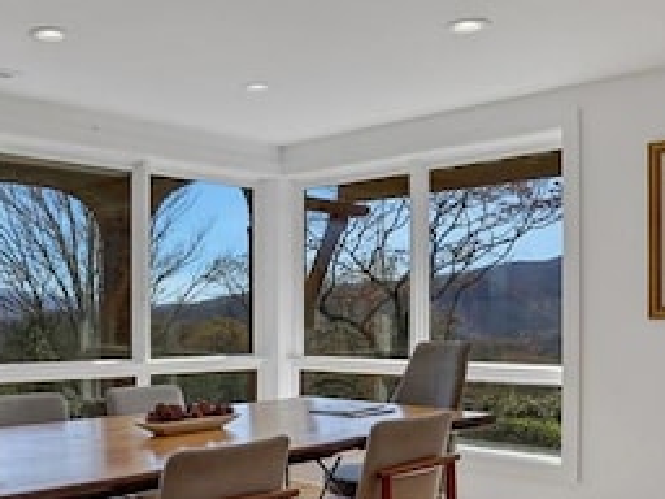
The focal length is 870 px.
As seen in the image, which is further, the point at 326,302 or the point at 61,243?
the point at 326,302

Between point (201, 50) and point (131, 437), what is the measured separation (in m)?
1.87

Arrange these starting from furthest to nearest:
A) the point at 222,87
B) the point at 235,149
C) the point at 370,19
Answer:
the point at 235,149 > the point at 222,87 > the point at 370,19

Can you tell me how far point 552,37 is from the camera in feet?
13.2

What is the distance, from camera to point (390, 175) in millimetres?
5905

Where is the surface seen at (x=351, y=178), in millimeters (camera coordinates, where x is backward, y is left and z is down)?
(-6077, -100, -470)

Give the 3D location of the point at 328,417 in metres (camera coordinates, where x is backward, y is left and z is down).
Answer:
(-3.41, 0.02, 0.65)

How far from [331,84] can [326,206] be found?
1.70 meters

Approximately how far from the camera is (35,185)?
4.89 meters

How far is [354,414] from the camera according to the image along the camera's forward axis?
3.50 m

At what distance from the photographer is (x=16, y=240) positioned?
476 centimetres

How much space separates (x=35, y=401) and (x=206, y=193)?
2.80 metres

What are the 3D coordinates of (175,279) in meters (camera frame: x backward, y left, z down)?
(-5.72, 1.05, 0.20)

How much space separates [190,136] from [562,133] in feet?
7.14

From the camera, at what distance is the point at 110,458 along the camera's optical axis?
238 cm

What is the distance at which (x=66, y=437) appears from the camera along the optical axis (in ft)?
9.10

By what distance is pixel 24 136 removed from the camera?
4631 millimetres

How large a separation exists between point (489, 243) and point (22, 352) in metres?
2.79

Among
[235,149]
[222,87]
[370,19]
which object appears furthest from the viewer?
[235,149]

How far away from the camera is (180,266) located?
18.9ft

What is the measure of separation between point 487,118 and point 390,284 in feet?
4.03

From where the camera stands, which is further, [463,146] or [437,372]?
[463,146]

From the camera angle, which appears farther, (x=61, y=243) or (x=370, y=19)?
(x=61, y=243)
